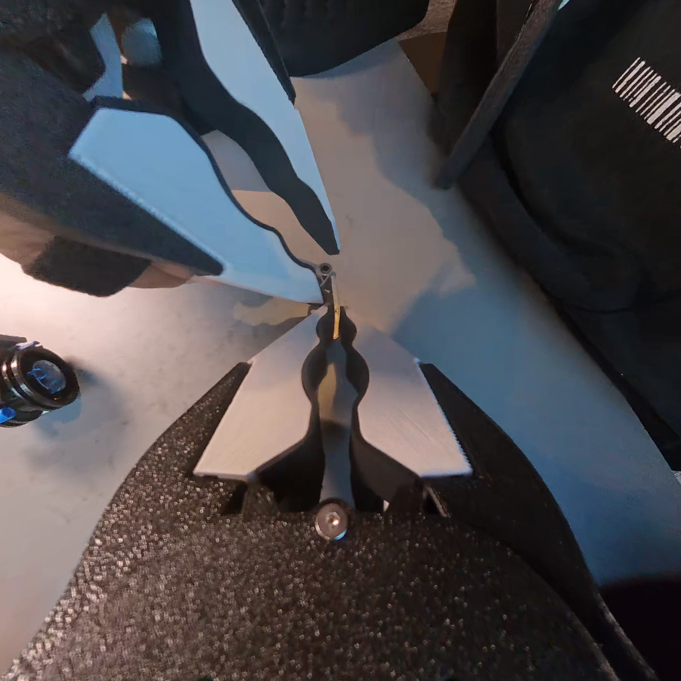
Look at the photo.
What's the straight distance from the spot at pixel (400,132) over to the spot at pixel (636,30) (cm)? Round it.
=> 13 cm.
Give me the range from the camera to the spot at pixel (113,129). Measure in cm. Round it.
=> 6 cm.
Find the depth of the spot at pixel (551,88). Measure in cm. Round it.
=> 13 cm.
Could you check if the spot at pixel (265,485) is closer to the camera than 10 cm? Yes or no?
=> Yes.
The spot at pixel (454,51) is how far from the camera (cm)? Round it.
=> 18 cm.
